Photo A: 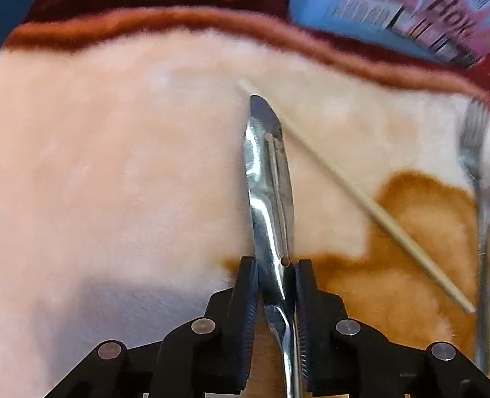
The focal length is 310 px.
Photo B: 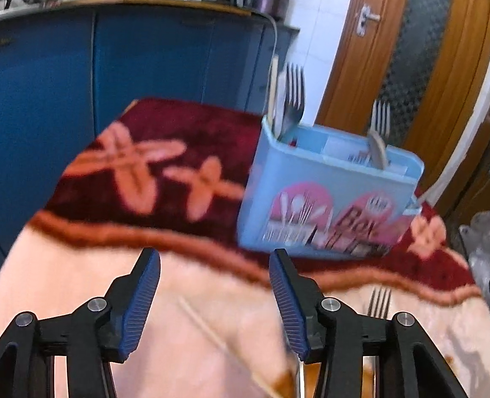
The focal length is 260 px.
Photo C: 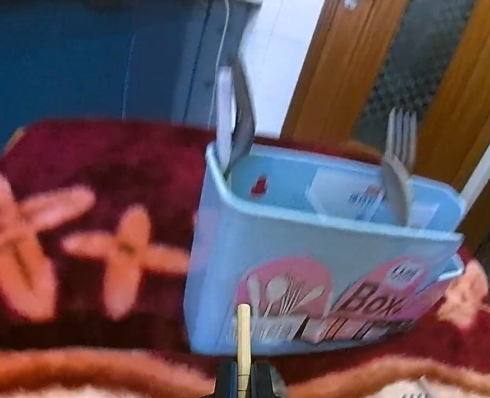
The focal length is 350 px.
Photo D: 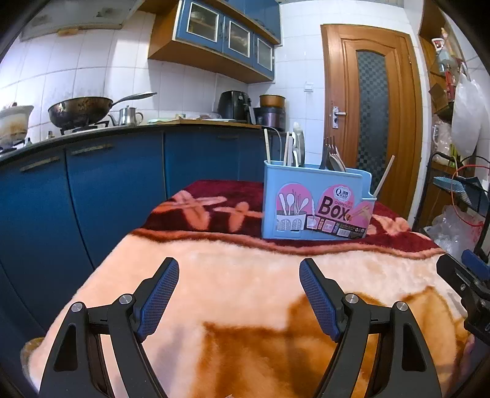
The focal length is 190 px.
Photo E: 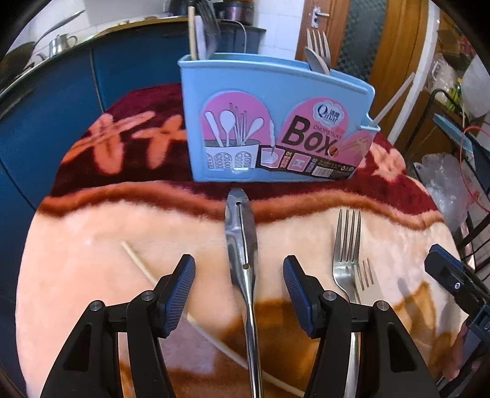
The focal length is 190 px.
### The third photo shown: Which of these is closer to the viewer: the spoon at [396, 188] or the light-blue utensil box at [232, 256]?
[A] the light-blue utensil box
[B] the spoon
A

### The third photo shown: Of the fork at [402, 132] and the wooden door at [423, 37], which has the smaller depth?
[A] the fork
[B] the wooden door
A

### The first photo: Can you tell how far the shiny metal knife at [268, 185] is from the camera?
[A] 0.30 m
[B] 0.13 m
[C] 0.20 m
B

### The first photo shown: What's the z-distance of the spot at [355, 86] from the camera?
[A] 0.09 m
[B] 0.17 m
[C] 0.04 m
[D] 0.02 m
B

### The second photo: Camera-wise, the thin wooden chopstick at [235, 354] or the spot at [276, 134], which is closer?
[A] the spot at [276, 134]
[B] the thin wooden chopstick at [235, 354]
B

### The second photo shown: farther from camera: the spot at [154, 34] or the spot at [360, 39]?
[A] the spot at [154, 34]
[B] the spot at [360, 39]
B

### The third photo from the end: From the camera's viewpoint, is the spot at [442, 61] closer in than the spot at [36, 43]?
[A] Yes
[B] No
B

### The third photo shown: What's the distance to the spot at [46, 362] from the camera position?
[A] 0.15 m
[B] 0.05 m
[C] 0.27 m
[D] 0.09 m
A

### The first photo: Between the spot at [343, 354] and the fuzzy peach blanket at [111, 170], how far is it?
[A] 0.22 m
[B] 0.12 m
B

